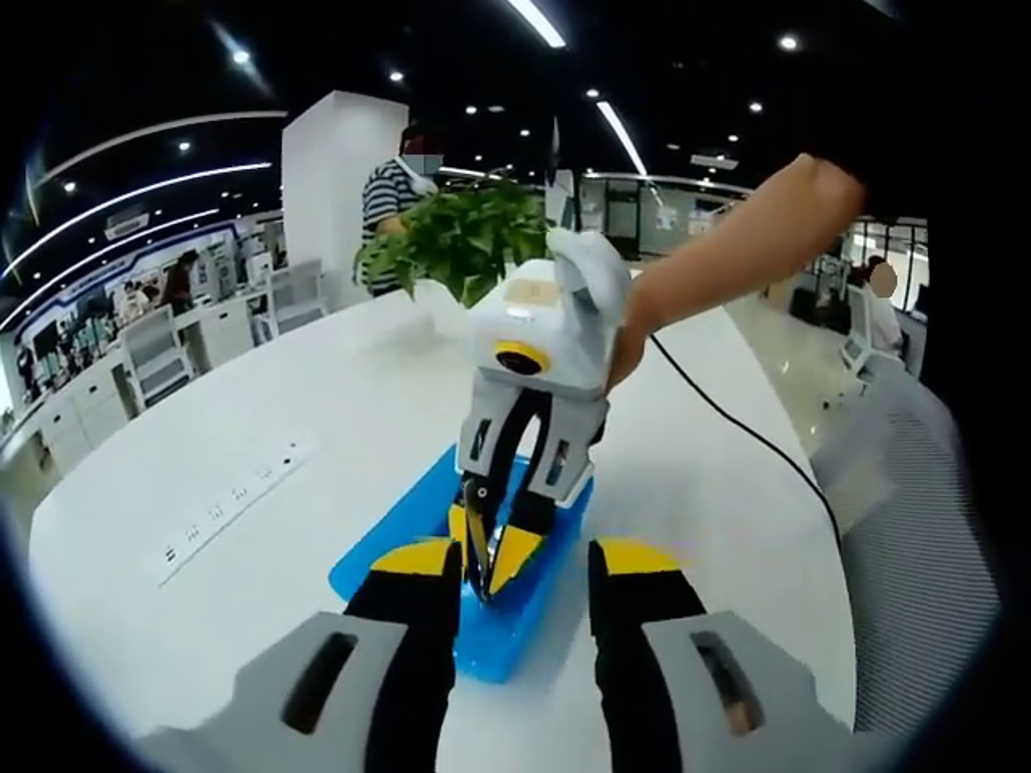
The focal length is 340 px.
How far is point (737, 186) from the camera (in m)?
4.29
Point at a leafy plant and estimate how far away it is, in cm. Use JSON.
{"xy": [480, 226], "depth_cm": 52.2}
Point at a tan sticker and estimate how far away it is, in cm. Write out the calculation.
Location: (524, 290)
Edge pixels: (507, 290), (558, 294)
Span in pixels = √((558 − 507)² + (294 − 290)²) = 51 px
True span ≈ 2.4 cm
Distance from the camera = focal length × true span ÷ span in pixels = 340 × 2.4 ÷ 51 = 16.0 cm
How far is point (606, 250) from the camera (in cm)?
14.5
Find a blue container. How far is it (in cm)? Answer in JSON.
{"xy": [495, 632], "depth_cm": 18.1}
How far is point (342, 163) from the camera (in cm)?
240.8
